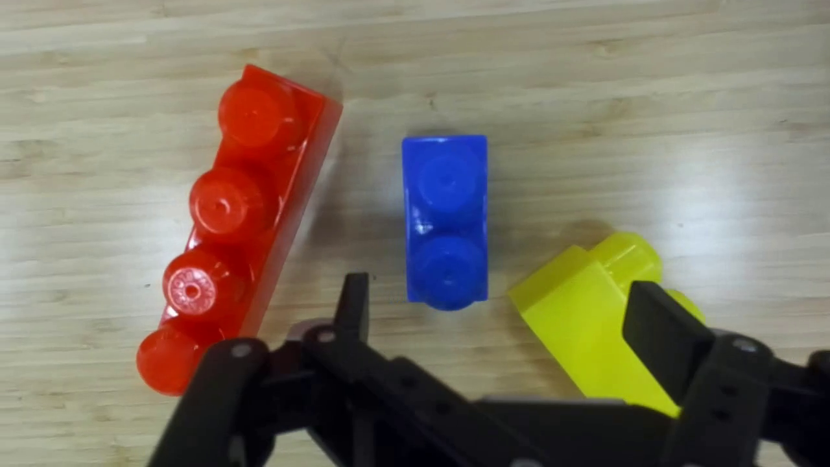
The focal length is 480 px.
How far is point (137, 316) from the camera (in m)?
0.234
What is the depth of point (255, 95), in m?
0.156
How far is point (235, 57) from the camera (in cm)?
20.4
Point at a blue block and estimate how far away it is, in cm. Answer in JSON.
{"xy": [445, 159], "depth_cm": 15.4}
